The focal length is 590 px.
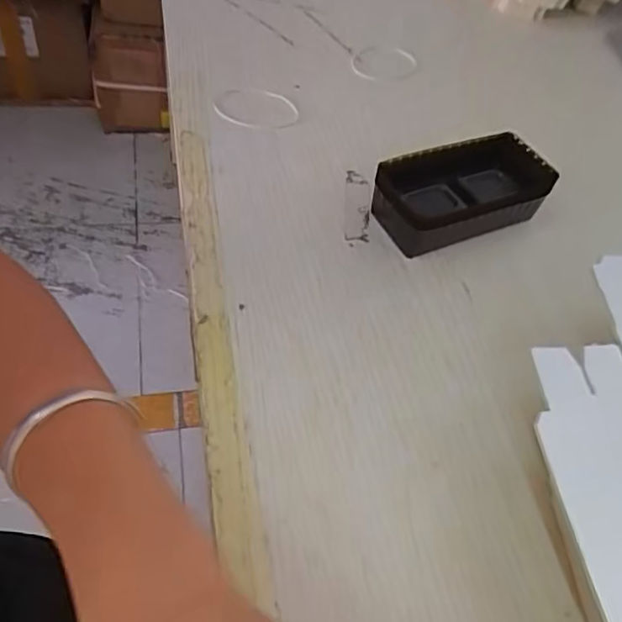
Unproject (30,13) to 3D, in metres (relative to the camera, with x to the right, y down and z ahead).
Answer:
(-0.660, -0.701, 1.389)

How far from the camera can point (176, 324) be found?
49.19 inches

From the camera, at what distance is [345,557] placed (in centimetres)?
25.4

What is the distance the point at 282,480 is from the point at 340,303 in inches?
4.38

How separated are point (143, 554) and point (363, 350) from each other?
161 millimetres

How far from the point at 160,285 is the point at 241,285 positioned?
0.966 m

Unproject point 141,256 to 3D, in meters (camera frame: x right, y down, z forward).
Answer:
(-0.374, -0.120, 1.302)

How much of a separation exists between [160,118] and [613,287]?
1.423m

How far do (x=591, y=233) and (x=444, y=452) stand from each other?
20.8 centimetres

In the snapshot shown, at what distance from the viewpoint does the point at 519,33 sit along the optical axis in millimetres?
623

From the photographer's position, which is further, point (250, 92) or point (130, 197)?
point (130, 197)

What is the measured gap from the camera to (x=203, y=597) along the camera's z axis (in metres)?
0.194

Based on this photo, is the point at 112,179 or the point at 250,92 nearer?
the point at 250,92

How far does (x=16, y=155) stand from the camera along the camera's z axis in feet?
4.737

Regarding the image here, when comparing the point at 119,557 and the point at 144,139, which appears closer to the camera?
the point at 119,557

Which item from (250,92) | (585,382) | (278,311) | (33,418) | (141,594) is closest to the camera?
(141,594)

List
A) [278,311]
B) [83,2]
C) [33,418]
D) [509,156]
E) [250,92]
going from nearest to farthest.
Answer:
[33,418] → [278,311] → [509,156] → [250,92] → [83,2]

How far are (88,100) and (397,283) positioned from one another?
144.3 cm

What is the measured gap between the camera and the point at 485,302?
365 millimetres

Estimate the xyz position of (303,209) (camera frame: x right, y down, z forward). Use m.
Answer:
(-0.005, -0.066, 0.382)

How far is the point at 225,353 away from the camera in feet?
1.021

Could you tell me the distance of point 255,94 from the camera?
0.460 meters

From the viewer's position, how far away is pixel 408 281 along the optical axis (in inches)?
14.25
